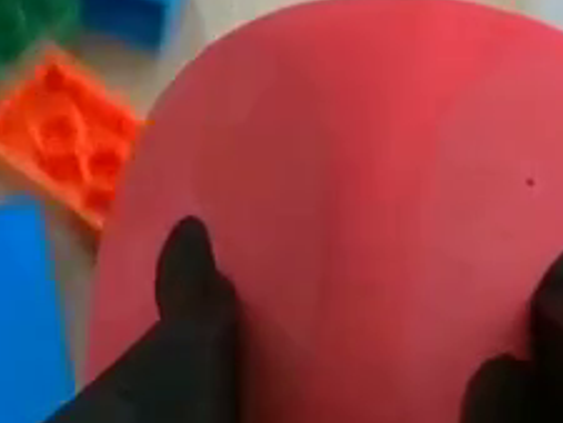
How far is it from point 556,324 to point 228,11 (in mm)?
194

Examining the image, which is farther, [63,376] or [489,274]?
[63,376]

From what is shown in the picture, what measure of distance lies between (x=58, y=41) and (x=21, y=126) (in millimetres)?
34

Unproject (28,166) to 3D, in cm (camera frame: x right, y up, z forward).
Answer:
(-6.2, 1.1, 20.2)

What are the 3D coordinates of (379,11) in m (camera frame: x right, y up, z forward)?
(0.013, 0.026, 0.104)

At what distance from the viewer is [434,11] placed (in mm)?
103

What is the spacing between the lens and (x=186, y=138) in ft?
0.38

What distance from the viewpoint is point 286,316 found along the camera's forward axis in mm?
94

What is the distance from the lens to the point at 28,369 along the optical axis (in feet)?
0.58

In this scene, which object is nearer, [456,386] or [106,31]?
[456,386]

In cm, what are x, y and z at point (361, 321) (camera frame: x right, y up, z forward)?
(0.9, -1.2, 9.1)

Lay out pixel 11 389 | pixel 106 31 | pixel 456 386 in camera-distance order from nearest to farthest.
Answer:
pixel 456 386, pixel 11 389, pixel 106 31

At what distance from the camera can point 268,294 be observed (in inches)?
3.78

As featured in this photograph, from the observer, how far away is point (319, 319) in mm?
92

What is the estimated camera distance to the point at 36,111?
0.21m

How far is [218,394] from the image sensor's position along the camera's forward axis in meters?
0.08

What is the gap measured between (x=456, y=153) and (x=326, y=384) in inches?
1.24

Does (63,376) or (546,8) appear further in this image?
(546,8)

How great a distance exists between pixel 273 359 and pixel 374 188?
2.3 centimetres

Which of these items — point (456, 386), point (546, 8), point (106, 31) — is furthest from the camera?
point (546, 8)

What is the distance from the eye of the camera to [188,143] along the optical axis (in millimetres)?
114

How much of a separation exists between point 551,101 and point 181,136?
2.03 inches

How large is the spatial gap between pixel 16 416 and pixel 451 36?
0.406 feet
